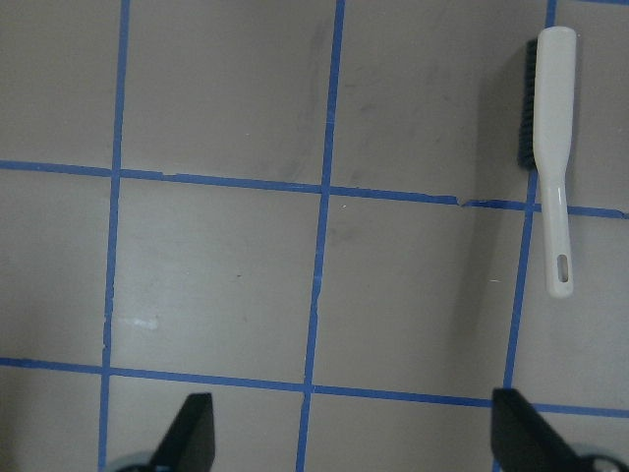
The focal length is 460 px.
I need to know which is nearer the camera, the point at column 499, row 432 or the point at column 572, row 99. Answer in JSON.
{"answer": "point at column 499, row 432"}
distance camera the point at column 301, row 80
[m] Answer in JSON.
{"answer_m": 0.516}
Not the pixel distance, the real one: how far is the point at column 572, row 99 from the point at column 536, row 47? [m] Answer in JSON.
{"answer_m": 0.083}
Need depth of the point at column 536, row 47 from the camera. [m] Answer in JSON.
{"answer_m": 0.510}
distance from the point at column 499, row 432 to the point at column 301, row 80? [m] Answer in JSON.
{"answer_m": 0.451}
